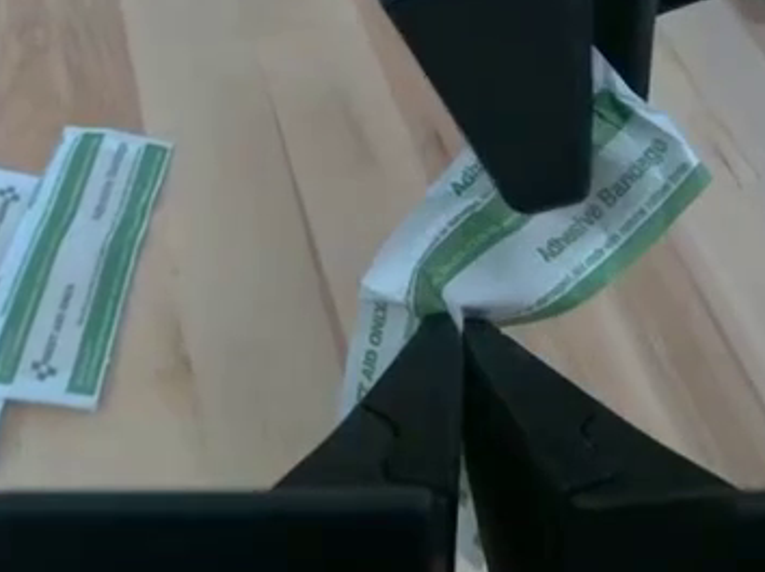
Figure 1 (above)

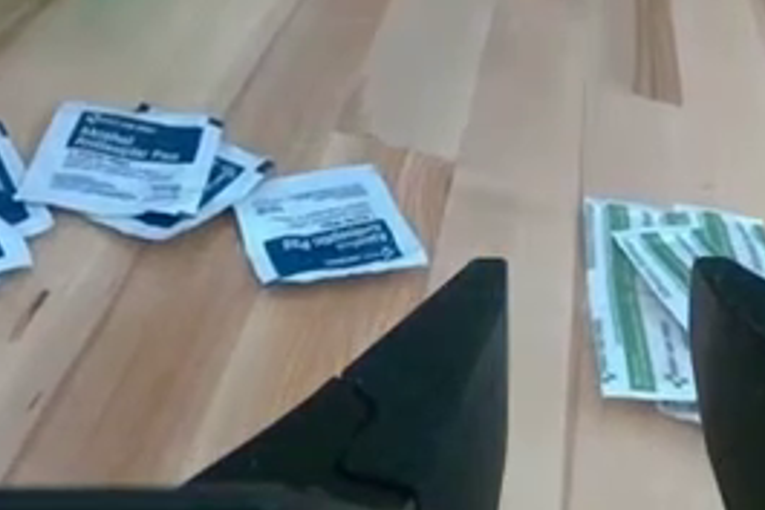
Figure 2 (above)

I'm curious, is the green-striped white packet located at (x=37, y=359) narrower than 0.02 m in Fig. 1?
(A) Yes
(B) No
(B)
